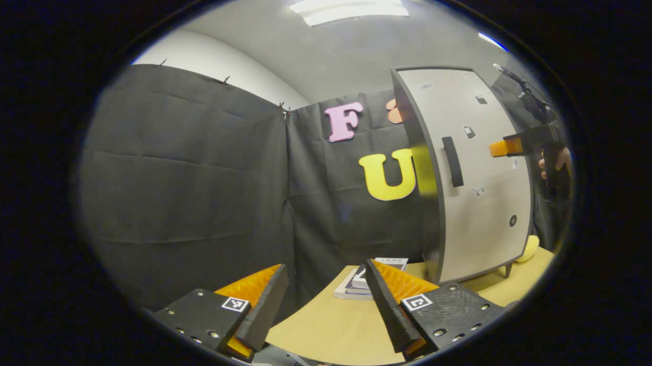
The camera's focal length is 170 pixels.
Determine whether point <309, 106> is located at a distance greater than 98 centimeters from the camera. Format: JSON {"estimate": true}
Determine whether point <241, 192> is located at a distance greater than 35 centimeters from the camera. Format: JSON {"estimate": true}
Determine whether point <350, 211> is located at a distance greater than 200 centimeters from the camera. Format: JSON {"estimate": false}
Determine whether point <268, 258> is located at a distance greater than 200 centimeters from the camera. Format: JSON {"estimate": false}
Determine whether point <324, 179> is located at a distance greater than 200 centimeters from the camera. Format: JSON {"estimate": false}
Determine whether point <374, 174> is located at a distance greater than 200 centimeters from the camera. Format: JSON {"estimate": false}
